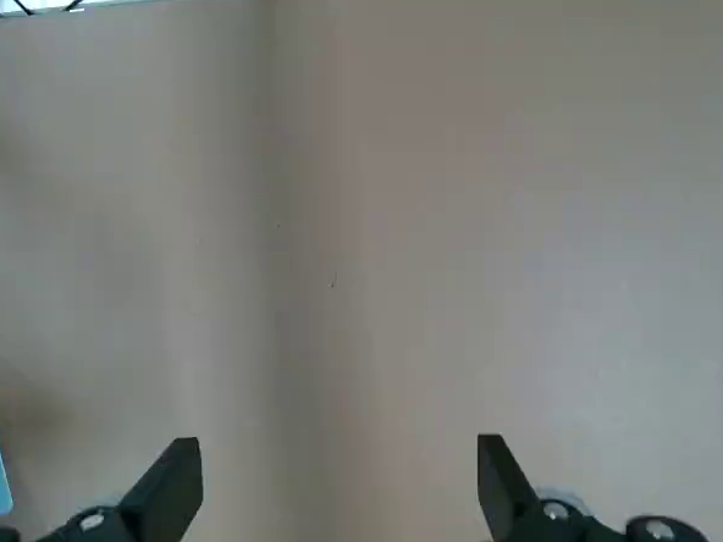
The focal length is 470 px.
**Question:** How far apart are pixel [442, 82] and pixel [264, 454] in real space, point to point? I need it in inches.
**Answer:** Approximately 20.8 inches

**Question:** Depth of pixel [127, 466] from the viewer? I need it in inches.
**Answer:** Approximately 24.5 inches

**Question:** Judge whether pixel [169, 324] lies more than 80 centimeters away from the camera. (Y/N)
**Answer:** N

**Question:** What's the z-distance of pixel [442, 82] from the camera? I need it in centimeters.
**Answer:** Approximately 58.8 centimeters

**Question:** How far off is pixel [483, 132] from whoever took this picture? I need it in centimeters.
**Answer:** Approximately 58.9 centimeters

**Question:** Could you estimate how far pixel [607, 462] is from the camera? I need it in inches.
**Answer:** Approximately 23.6 inches

